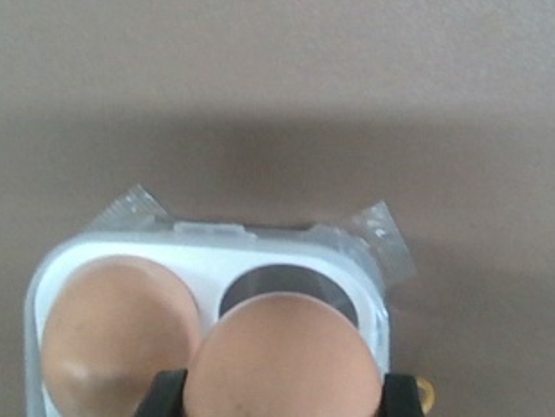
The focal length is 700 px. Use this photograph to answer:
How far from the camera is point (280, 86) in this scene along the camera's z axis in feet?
0.702

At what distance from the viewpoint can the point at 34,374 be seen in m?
0.204

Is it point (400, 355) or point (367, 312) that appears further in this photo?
point (400, 355)

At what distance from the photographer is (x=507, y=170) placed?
206 mm

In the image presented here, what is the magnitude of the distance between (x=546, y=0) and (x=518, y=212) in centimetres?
6.4

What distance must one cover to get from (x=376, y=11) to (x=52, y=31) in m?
0.103

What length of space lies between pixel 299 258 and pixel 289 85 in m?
0.056

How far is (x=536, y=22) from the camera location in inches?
7.71

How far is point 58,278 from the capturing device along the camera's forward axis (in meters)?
0.199

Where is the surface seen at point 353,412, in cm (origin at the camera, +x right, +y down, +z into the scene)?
(1.6, 4.3, 14.8)

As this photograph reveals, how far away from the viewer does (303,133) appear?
0.707 ft

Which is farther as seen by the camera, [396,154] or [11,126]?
[11,126]

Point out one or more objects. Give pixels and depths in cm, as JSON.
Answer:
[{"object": "brown egg", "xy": [280, 396], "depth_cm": 14.7}, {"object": "tray", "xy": [54, 267], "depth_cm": 19.8}]

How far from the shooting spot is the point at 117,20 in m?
0.219

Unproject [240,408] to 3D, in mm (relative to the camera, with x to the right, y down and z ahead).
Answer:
(-7, 41, 146)

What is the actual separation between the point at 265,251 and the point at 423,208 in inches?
2.11

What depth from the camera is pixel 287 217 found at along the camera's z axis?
222 mm
